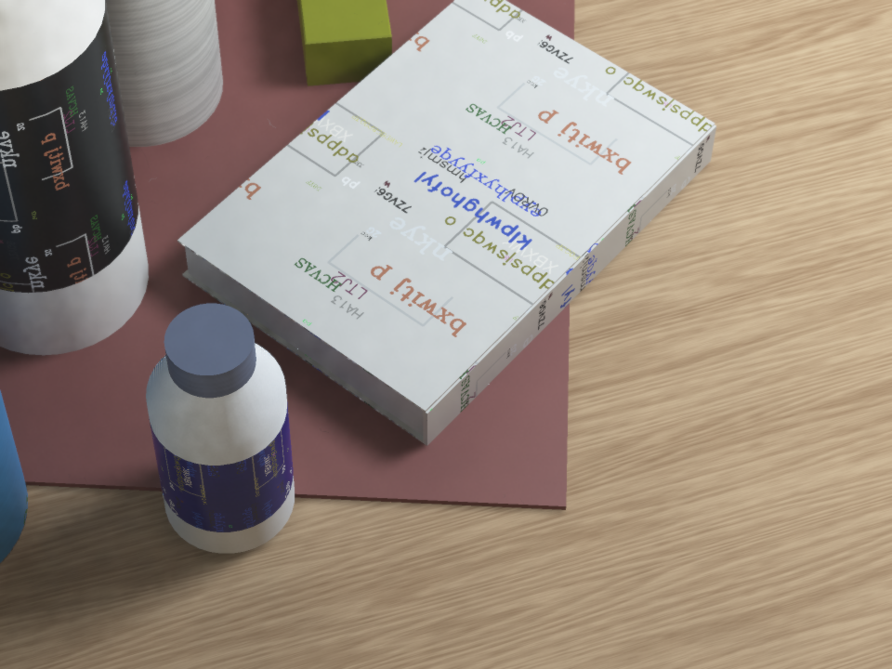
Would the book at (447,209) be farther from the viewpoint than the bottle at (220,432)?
Yes
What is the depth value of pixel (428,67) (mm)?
903 millimeters
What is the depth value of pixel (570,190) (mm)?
864 millimeters
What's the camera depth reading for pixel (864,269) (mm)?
874 millimeters
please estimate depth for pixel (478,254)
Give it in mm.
844 millimeters
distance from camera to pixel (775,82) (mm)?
934 millimeters
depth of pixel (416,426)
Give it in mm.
818 millimeters
